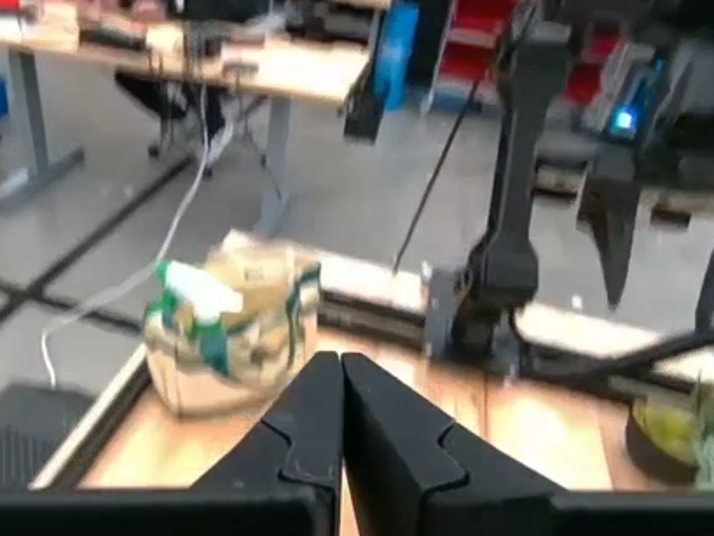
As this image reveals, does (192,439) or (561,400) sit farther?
(561,400)

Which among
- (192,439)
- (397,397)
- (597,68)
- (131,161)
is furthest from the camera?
(597,68)

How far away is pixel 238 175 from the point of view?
3059mm

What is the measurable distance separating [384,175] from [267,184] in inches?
35.42

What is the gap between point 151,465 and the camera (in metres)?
0.55

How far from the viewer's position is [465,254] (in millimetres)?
2823

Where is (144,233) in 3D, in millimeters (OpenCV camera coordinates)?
(-962, -158, 2462)

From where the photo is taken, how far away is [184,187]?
9.419ft

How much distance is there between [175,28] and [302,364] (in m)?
2.02

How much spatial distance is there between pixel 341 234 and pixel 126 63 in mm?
1220

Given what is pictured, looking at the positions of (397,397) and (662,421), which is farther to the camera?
(662,421)

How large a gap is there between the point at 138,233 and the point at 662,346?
7.272ft

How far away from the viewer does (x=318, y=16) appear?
8.218ft

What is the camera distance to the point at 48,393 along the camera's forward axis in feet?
2.62

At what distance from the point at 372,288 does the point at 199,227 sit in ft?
6.13

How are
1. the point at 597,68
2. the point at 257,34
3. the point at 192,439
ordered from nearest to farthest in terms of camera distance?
the point at 192,439 < the point at 257,34 < the point at 597,68

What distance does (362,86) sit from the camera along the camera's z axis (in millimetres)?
2279

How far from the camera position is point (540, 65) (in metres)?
0.66

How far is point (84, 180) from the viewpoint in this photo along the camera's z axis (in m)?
2.78

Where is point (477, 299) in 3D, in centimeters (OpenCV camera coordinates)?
(14.5, 3.9, 71.3)

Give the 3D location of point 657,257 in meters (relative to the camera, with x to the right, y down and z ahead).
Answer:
(1.546, -0.051, 3.125)

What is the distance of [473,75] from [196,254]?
9.588 ft

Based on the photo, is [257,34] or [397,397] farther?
[257,34]
